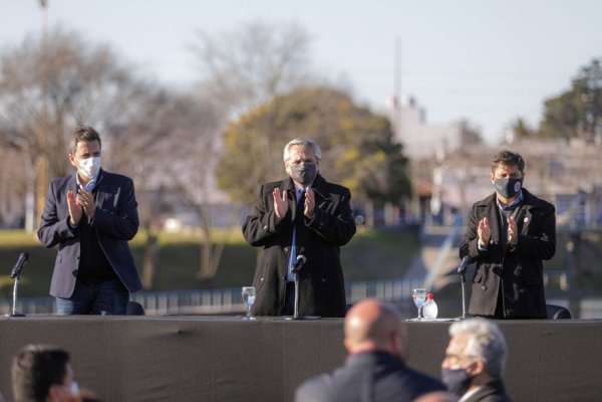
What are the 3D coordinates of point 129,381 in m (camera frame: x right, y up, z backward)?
(-1.10, -1.16, -14.63)

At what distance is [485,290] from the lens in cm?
1557

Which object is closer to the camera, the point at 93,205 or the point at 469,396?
the point at 469,396

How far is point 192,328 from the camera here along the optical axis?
47.8 ft

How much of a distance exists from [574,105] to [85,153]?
50.9m

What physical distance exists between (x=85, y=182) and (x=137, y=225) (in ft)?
1.83

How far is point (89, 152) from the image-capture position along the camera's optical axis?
15.5 m

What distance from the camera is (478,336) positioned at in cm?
1028

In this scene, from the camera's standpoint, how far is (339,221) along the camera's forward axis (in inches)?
605

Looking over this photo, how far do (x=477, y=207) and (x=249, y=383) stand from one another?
2163 millimetres

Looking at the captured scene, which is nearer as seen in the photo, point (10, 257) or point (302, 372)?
point (302, 372)

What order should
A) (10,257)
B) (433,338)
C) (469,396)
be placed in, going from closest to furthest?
(469,396) < (433,338) < (10,257)

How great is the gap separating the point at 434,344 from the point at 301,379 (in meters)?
0.88

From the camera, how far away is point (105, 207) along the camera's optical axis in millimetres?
15877

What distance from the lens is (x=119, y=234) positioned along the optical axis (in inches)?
611

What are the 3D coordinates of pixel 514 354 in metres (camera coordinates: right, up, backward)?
(1.35, -0.97, -14.38)

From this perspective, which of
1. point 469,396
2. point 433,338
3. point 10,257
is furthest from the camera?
point 10,257

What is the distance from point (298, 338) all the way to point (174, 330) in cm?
80

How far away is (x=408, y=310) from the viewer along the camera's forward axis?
76.6m

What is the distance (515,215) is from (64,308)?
3.20 meters

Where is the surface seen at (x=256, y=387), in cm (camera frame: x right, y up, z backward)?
(-29, -119, -1456)

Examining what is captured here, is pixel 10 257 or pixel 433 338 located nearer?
pixel 433 338

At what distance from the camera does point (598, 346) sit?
14.5 m
